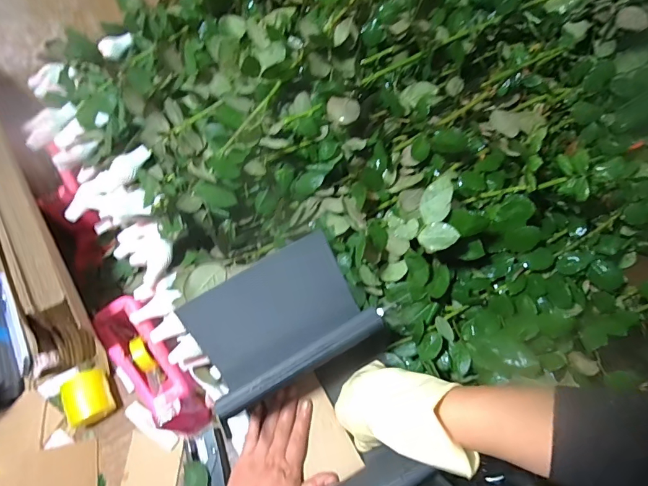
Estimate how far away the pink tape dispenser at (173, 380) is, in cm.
54.7
